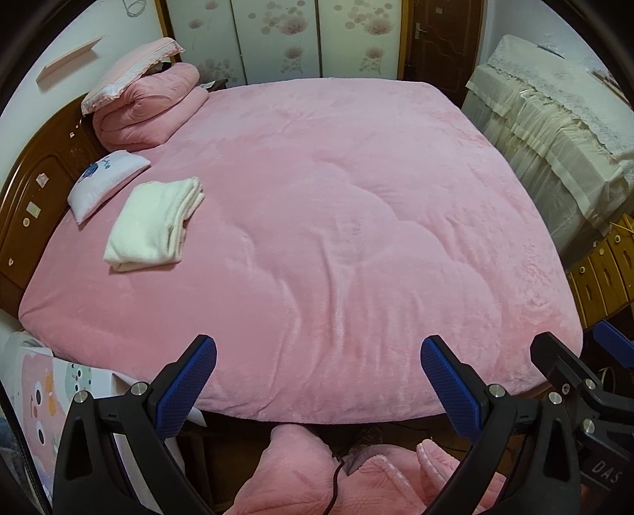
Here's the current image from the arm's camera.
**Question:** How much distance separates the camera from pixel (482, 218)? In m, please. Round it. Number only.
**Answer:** 0.62

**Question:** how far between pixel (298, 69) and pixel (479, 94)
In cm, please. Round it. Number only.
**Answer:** 156

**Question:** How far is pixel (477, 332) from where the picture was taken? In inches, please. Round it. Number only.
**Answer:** 18

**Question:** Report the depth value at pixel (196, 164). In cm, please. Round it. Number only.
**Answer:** 81

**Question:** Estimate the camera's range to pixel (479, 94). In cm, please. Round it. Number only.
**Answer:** 117

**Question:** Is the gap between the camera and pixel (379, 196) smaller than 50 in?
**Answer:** yes

